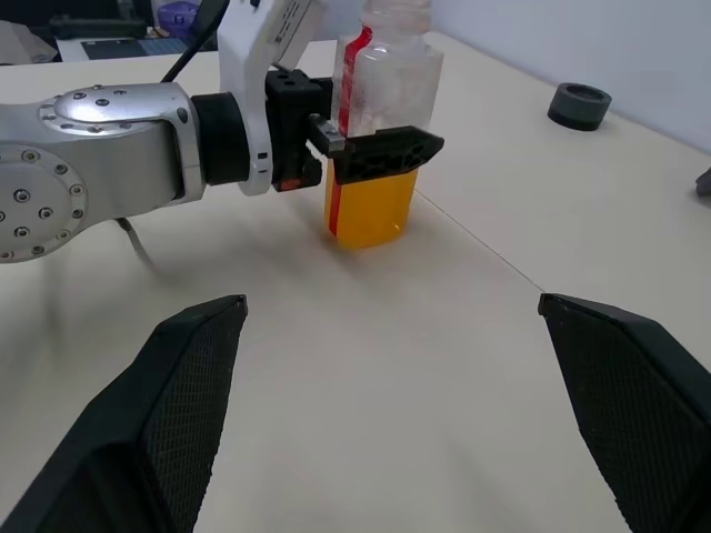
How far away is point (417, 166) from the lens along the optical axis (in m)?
0.267

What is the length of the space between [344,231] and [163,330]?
22.7cm

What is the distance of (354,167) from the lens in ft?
0.788

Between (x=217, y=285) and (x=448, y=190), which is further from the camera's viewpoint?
(x=448, y=190)

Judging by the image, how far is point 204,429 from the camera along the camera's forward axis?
2.96 inches

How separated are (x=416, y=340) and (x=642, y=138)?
0.462 meters

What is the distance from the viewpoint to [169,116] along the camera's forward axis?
20.8cm

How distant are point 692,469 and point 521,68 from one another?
74.4 cm

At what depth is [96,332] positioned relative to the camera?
227 mm

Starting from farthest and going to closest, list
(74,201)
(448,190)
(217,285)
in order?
(448,190)
(217,285)
(74,201)

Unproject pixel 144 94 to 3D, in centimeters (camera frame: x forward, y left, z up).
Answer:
(21.0, 10.1, 8.4)

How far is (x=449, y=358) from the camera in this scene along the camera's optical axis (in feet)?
0.793

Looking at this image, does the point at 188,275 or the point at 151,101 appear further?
the point at 188,275

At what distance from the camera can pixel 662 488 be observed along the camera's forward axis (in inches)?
2.51

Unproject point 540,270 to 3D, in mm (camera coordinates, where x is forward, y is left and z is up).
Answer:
(311, -135, -2)

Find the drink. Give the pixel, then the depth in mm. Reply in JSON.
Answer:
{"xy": [371, 205], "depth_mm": 284}

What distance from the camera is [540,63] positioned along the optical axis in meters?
0.653

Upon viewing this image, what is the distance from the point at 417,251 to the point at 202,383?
0.814ft
